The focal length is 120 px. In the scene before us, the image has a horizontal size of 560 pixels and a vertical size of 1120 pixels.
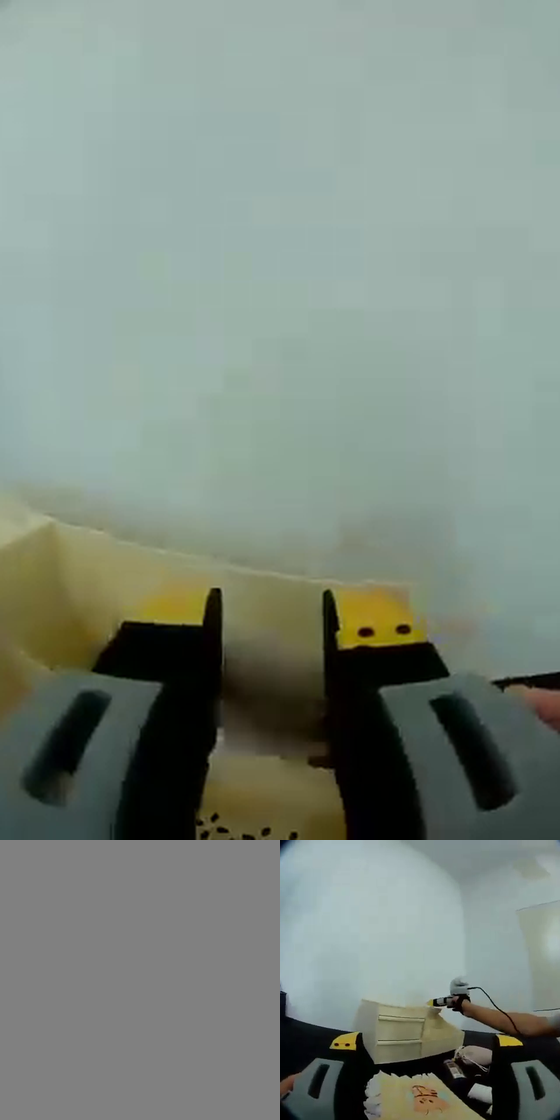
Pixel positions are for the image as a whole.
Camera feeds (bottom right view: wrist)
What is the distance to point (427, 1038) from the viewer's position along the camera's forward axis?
1.050 ft

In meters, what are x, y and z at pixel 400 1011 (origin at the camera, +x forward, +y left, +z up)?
(0.280, 0.045, -0.072)

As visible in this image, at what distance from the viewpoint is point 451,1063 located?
0.212 m

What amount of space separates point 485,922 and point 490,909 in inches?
6.22

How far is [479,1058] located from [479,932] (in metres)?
0.984

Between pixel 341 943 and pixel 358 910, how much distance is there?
196mm

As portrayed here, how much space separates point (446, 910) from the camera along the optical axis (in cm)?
92.7

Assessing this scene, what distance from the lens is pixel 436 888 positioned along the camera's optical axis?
90.0 cm

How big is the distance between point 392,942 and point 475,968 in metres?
0.661

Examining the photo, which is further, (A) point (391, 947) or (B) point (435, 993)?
(B) point (435, 993)

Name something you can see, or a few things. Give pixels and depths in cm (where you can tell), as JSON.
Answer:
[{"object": "dark cosmetic bottle", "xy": [455, 1068], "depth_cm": 18.5}, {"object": "cream drawer cabinet", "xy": [394, 1030], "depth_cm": 26.5}, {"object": "white pouch", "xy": [474, 1054], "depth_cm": 24.7}, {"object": "beige printed cloth", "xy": [419, 1099]}]

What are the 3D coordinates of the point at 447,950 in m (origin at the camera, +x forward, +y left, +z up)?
(0.857, -0.194, 0.212)

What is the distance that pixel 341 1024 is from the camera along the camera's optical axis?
0.409m

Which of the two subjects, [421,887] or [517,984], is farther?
[421,887]

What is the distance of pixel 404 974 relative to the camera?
627 millimetres

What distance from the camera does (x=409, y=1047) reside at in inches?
11.11

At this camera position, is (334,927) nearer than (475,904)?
Yes

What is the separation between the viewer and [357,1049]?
0.076m
